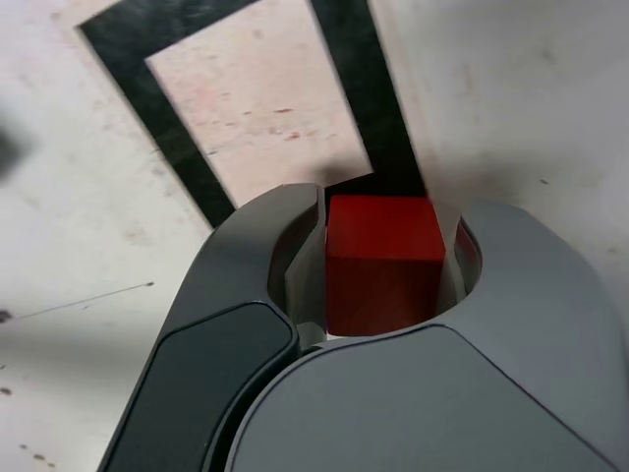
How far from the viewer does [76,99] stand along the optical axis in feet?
0.495

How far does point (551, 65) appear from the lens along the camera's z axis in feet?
0.408

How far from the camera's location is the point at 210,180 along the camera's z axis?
166mm

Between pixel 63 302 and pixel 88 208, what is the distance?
0.080 meters

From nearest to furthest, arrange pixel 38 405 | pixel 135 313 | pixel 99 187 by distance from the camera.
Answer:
pixel 99 187 < pixel 135 313 < pixel 38 405

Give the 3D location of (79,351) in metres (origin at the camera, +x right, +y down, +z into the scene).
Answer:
(-0.157, 0.077, 0.256)

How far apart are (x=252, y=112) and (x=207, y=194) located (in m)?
0.044

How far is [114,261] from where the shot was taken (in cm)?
20.2

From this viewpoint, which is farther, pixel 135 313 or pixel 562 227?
pixel 135 313

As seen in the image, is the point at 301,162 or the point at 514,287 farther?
the point at 301,162

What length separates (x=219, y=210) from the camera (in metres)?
0.175

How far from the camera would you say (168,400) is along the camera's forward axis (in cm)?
6.2

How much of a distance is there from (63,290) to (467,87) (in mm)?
232

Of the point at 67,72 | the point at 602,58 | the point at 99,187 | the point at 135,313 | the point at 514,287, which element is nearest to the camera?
the point at 514,287

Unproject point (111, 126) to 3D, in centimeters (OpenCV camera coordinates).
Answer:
(-8.2, -4.5, 15.6)

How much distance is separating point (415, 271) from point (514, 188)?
0.221ft

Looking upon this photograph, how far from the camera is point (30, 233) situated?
0.645ft

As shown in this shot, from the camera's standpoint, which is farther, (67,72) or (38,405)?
(38,405)

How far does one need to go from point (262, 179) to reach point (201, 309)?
9.4 centimetres

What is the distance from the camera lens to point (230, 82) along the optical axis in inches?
5.52

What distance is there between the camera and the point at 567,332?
62 millimetres

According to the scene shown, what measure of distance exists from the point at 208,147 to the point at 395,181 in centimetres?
7.8

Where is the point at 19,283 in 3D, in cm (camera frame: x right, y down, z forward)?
(-17.0, 2.7, 22.1)
